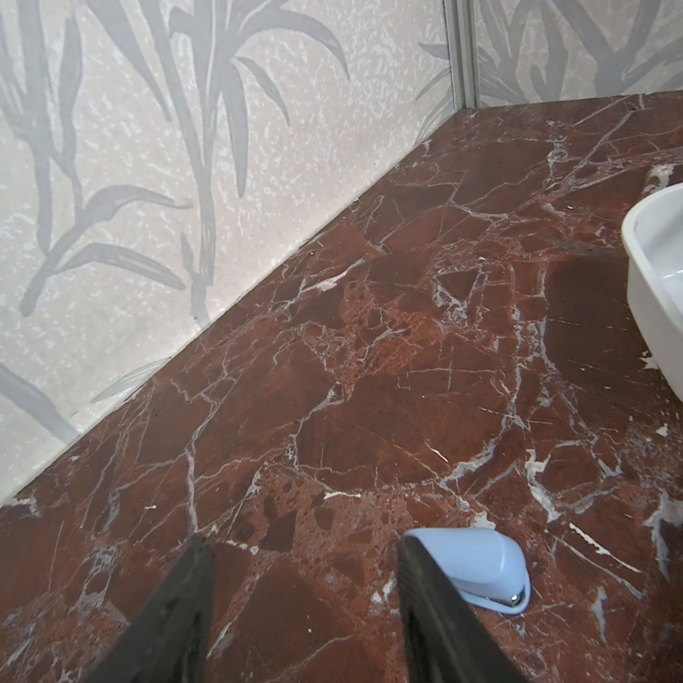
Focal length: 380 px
Q: In this image, is the closed blue stapler near (470, 568) less than 10 cm from the tips of the fingers? Answer in JSON.
A: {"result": false}
